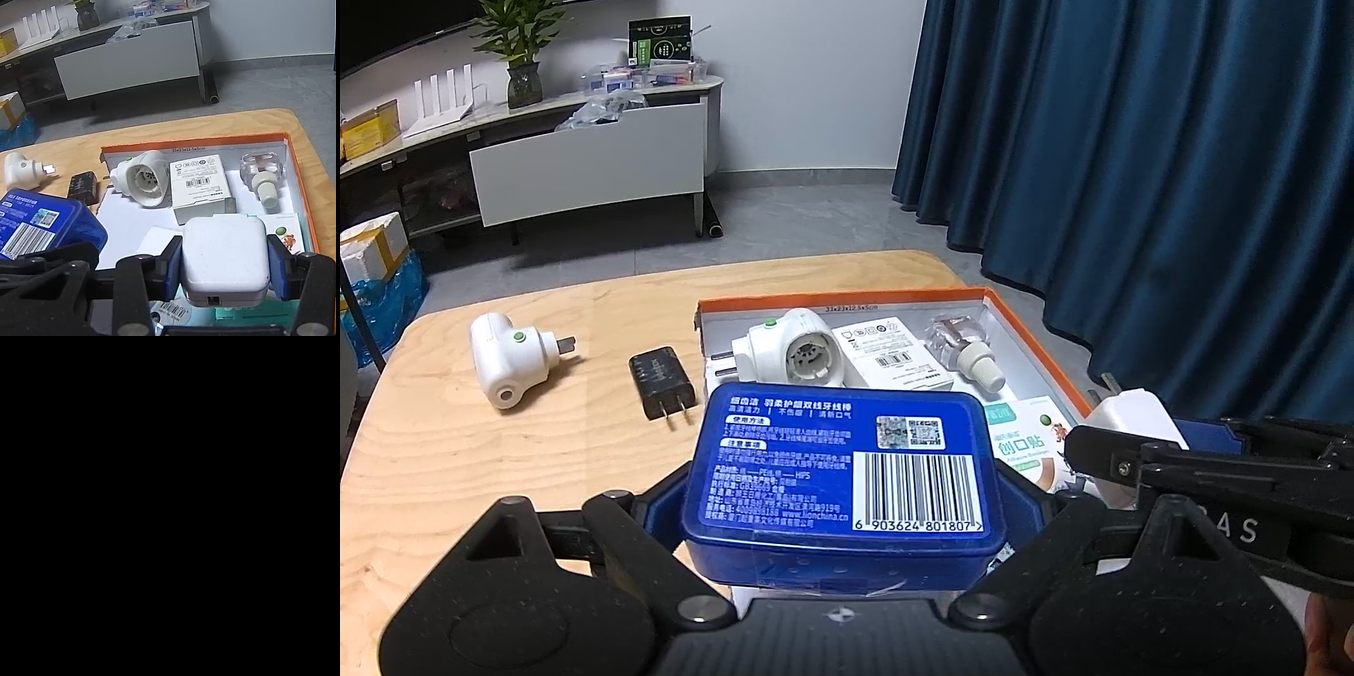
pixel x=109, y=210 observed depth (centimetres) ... 34.2
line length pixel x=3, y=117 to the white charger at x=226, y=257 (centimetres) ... 135.9
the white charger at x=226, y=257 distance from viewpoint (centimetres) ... 11.7
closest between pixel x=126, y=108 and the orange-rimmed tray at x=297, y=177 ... orange-rimmed tray at x=297, y=177
